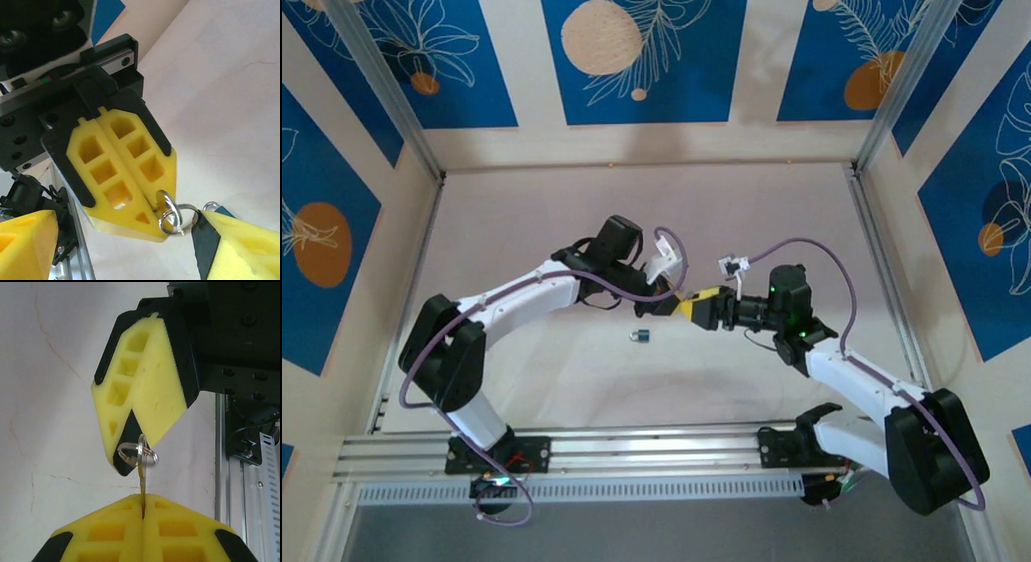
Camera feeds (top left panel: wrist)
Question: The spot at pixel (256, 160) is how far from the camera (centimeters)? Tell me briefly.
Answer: Looks like 27.4 cm.

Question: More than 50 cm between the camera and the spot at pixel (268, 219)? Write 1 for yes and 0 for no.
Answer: 0

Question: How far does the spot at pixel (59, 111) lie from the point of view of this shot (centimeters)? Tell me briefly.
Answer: 10.5 cm or so.

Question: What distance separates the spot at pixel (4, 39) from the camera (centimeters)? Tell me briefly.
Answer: Roughly 7.0 cm from the viewpoint.

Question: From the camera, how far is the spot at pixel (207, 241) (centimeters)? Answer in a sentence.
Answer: It's about 8.1 cm away.

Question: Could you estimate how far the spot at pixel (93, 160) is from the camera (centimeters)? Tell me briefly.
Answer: Roughly 9.9 cm from the viewpoint.

